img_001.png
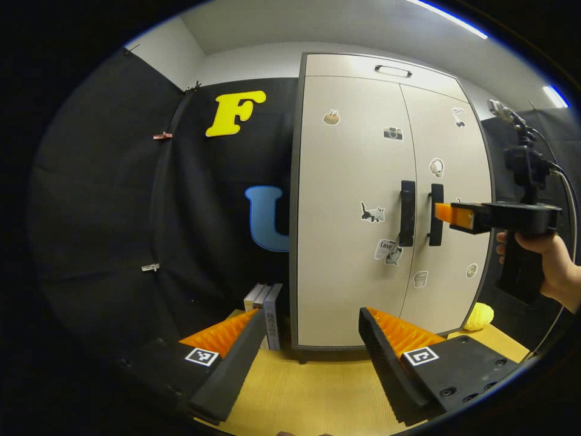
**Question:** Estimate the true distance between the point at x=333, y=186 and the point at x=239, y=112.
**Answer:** 75.3 cm

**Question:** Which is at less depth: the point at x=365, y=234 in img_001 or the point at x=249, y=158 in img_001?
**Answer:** the point at x=365, y=234 in img_001

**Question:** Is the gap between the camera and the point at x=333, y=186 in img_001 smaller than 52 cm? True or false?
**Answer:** true

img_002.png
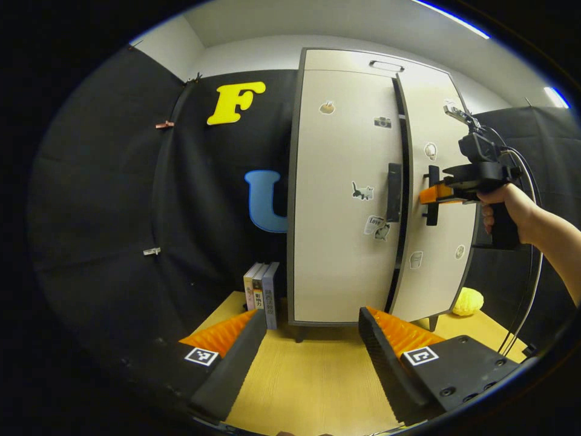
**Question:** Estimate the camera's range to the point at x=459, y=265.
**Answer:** 37.1 cm

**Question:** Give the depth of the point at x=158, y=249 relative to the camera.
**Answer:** 83.3 cm

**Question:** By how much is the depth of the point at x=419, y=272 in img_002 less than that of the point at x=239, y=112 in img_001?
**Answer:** 41.8 cm

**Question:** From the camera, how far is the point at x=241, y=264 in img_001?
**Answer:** 83.9 cm

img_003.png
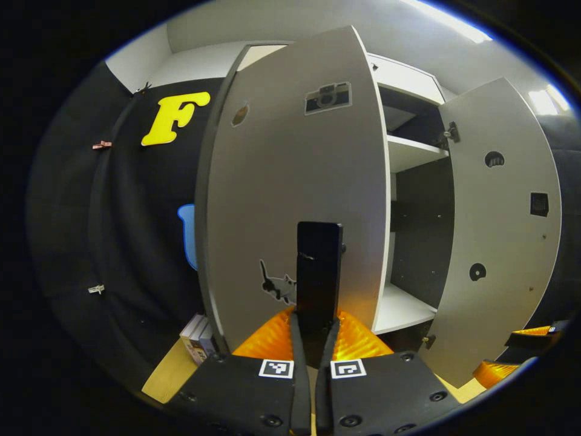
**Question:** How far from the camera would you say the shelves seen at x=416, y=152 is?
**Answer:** 35.5 cm

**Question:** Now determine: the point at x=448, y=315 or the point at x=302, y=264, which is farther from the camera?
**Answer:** the point at x=448, y=315

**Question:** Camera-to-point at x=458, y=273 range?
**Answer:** 29.5 cm

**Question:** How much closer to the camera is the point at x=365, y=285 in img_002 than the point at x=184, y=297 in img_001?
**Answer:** 39.4 cm

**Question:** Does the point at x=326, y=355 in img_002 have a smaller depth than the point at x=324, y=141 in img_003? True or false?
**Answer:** false

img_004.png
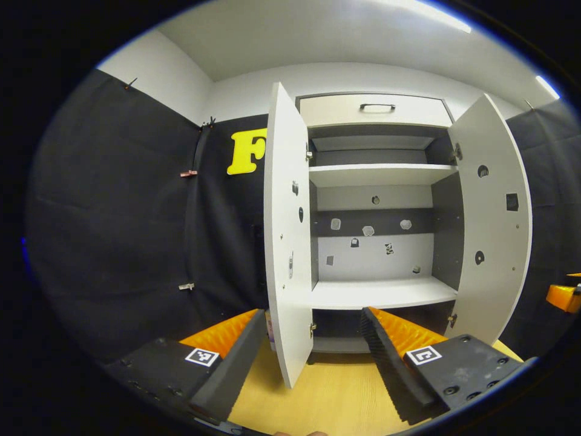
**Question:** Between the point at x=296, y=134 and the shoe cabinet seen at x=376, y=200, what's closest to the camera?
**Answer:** the point at x=296, y=134

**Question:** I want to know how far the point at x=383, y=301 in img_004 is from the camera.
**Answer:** 48.4 cm

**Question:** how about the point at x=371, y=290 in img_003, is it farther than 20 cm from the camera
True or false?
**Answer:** false

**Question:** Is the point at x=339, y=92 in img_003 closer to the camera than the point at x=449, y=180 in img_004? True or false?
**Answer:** true

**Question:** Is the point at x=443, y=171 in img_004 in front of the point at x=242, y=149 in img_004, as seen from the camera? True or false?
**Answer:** true

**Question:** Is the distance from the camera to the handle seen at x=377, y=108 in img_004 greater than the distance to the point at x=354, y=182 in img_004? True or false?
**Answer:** false

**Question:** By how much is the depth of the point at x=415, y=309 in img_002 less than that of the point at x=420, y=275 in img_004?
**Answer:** 25.7 cm

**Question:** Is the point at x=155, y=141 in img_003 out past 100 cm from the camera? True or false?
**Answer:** false

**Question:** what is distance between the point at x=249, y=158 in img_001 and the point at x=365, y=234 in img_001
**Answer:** 65.4 cm

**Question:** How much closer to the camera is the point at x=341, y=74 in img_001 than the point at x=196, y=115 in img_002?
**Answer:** 44.6 cm

